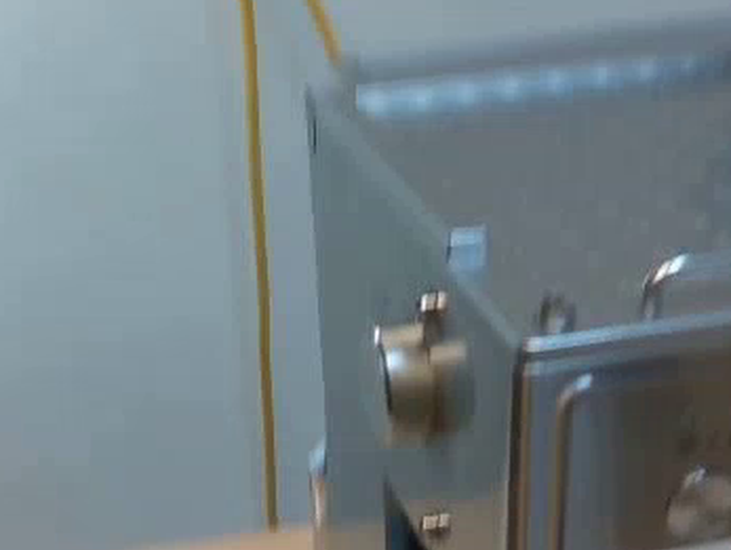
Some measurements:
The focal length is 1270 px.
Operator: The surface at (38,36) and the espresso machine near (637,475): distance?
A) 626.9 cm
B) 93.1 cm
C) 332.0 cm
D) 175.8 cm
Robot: B
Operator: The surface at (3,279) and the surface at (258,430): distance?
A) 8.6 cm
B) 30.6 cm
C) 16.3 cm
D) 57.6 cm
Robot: B
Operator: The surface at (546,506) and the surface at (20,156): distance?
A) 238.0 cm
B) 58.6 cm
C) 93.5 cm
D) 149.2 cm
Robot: C
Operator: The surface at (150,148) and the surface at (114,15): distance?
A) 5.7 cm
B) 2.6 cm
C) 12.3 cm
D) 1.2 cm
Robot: C
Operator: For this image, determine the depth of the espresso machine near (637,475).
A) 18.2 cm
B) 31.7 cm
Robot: B
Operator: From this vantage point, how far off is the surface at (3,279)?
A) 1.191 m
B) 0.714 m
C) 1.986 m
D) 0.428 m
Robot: A
